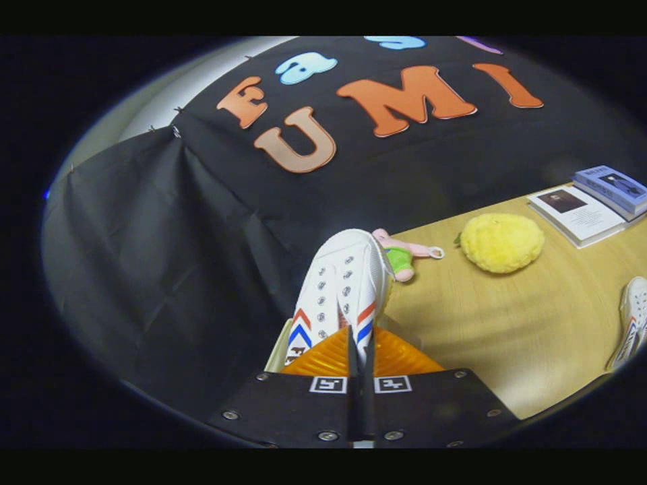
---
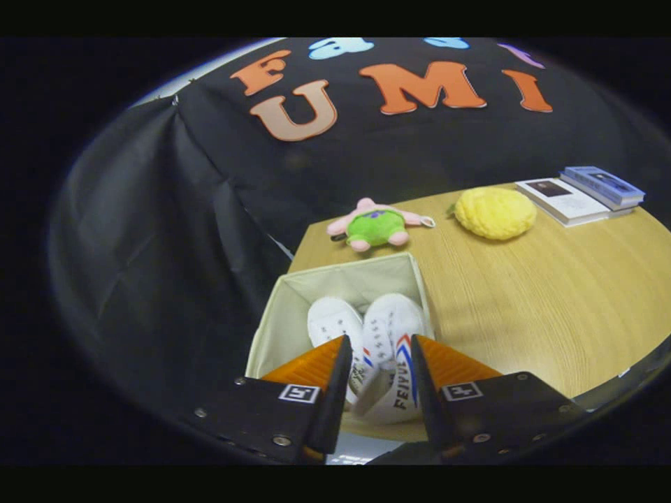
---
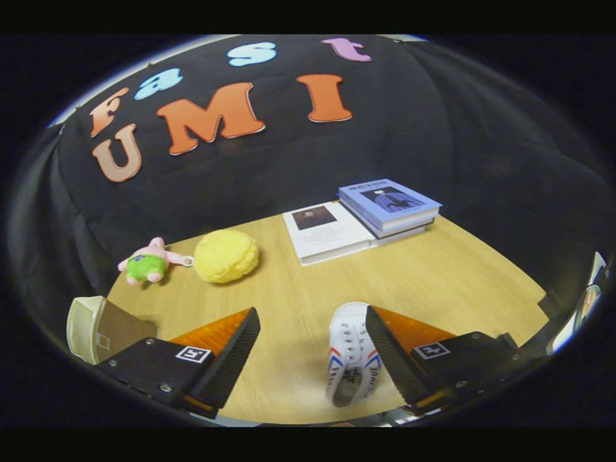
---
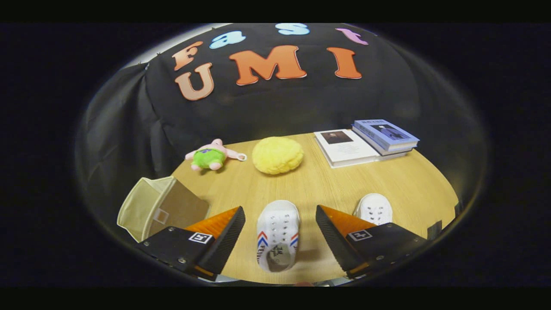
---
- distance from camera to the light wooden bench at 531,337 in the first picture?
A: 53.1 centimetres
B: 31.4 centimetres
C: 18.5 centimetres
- C
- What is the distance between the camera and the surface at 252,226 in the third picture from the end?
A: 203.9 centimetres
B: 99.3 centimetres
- B
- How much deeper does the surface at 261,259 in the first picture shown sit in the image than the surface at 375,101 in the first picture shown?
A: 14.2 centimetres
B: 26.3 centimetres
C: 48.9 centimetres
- C
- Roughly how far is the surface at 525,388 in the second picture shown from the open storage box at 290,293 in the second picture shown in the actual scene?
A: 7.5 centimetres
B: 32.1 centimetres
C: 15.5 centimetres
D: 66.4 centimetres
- B
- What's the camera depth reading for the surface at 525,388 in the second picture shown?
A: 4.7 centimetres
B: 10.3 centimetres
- A
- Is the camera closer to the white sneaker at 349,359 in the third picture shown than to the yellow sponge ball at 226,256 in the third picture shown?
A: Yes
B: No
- A
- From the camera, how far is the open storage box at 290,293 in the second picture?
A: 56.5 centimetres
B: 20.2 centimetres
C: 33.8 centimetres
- C
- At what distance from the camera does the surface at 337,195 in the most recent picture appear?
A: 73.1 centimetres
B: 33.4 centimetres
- B
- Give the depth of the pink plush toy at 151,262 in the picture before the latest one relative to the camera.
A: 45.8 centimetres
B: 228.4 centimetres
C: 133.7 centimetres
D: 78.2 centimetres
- A
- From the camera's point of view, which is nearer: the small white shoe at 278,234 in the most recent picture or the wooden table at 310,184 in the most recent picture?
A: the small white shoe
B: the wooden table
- A
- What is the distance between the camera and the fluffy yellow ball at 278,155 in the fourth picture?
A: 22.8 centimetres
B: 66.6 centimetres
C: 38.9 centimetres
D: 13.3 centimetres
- C
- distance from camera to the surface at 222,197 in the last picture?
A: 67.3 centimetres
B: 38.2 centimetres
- B
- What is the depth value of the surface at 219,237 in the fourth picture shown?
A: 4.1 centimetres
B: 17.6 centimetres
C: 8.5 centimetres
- C
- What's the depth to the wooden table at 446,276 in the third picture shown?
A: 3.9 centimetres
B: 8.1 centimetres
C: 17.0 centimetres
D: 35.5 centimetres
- D
